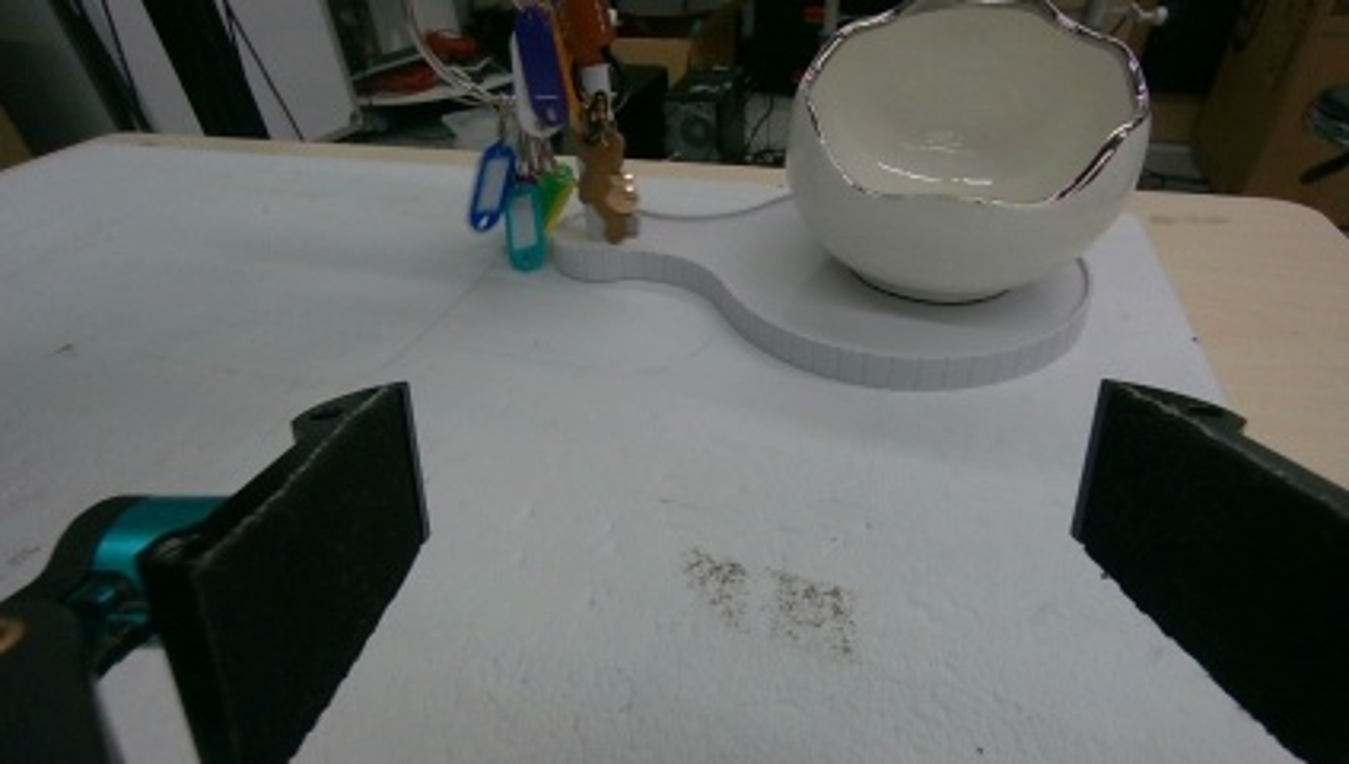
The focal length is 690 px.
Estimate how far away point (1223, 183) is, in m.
1.739
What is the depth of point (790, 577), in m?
0.202
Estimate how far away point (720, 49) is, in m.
2.499
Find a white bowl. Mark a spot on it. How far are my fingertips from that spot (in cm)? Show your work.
Where the fingertips would meet: at (728, 434), depth ≈ 11.2 cm
White bowl: at (968, 148), depth ≈ 31.5 cm
Ahead = object depth − fingertip depth = 31.5 − 11.2 = 20.3 cm
Right of the fingertips ≈ 12.7 cm
Down from the fingertips ≈ -11.6 cm
Straight-line distance = √(ahead² + right² + down²) = √(20.3² + 12.7² + (-11.6)²) = 26.6 cm
